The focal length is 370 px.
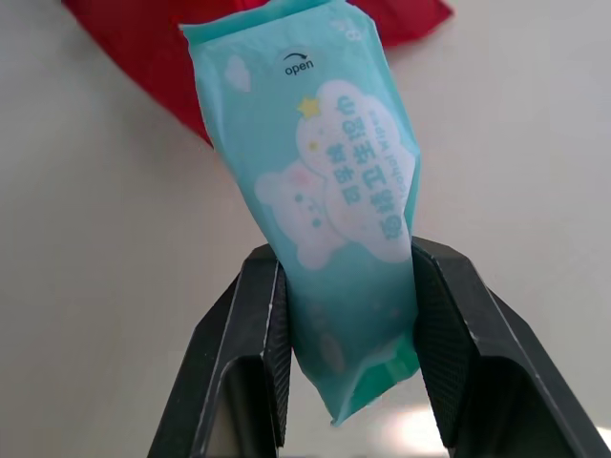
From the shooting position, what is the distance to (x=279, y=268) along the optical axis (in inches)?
2.97

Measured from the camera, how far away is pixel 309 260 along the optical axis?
76 mm

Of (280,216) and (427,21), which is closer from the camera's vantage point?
(280,216)

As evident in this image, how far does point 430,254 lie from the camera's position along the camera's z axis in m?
0.073

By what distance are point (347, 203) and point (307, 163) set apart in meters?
0.012

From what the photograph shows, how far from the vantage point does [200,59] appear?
83 millimetres

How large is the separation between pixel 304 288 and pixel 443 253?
2.9 cm

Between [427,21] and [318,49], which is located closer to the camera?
[318,49]

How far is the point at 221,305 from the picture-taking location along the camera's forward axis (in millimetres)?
66

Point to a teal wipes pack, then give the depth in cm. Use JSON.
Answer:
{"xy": [325, 162], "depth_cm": 7.8}

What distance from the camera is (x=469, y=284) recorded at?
0.066 m

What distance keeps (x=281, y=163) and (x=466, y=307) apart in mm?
45

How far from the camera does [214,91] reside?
0.082 meters

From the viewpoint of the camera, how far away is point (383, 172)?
0.256 feet

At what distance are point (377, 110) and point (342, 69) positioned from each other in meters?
0.012

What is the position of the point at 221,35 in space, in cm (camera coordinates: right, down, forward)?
(-1.9, -4.4, 8.4)

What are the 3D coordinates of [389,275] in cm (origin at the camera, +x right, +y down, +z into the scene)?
(1.7, 0.9, 7.6)
